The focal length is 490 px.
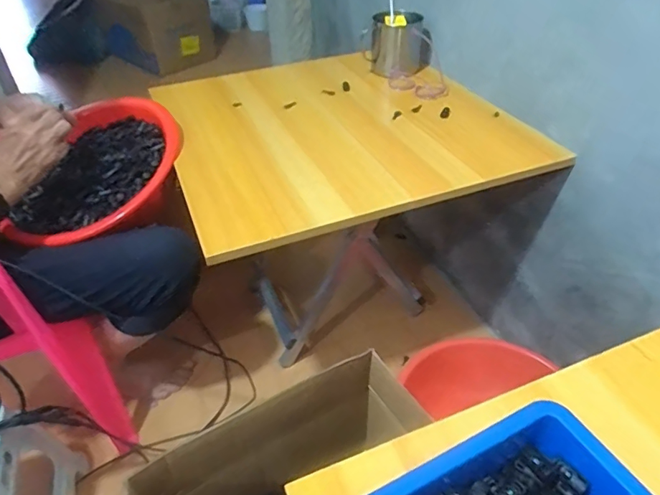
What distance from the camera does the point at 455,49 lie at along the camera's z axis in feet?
3.199

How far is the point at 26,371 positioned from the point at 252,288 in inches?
20.20

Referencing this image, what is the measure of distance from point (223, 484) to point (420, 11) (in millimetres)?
977

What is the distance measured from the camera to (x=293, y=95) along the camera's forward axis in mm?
976

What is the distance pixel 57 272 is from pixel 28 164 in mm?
160

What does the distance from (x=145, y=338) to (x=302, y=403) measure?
31.0 centimetres

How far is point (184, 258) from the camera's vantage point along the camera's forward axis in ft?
2.459

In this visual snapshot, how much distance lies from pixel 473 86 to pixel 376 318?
1.906 ft

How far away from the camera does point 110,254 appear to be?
2.451 ft

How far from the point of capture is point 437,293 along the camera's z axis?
1267 millimetres

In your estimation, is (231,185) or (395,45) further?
(395,45)

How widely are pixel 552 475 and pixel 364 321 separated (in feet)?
2.824

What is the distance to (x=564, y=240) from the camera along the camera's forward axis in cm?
84.0

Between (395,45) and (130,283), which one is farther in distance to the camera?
(395,45)

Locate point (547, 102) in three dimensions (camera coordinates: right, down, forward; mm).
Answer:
(353, -235, 796)

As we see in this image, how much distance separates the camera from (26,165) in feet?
2.265

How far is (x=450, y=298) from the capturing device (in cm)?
123.7

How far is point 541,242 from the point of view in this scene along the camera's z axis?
35.50 inches

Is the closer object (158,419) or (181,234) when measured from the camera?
(181,234)

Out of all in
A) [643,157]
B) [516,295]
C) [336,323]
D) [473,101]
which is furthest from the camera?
[336,323]

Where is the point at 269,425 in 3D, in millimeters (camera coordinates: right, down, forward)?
(-88, 259, 711)

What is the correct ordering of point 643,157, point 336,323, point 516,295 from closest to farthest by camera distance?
point 643,157, point 516,295, point 336,323

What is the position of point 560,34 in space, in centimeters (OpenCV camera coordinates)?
(34.7, -32.1, 73.7)
